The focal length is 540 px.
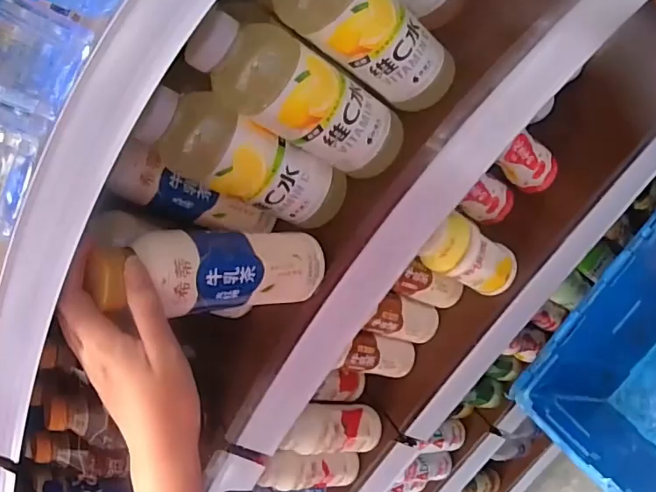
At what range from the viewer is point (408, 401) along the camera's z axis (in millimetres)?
748

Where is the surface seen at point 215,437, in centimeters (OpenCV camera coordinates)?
(-12.6, 18.6, 53.2)

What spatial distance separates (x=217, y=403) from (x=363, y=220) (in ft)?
0.856

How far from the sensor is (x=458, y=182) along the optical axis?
428 mm

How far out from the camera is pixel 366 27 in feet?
1.189

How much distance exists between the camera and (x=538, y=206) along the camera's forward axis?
0.746 metres

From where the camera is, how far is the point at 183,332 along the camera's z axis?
582mm

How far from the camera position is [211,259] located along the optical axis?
1.220 feet

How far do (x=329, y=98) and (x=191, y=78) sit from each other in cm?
10.6

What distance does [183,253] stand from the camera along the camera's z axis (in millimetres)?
354

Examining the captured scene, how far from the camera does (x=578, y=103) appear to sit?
0.686 m

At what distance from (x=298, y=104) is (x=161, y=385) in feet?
0.668

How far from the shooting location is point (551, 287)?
0.666 meters

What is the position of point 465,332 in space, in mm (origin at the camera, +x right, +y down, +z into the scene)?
(187, 117, 708)

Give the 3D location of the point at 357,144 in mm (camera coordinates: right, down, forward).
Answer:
(20, -78, 419)
